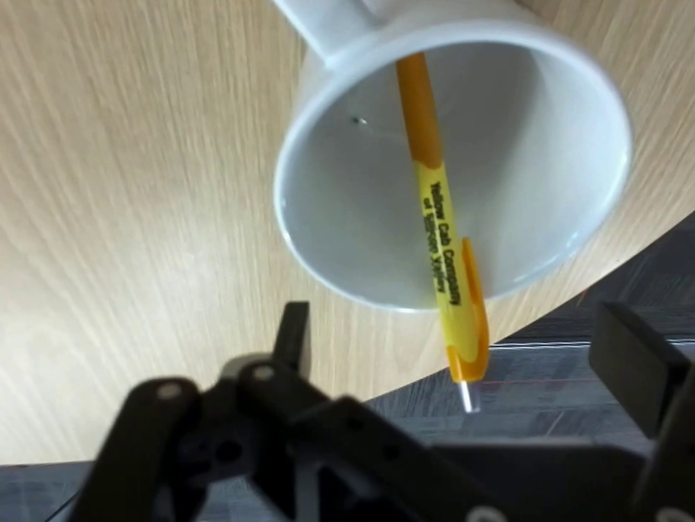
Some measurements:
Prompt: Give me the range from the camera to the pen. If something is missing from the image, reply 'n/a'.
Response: 16.7 centimeters

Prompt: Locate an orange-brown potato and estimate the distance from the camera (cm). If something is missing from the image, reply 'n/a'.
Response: n/a

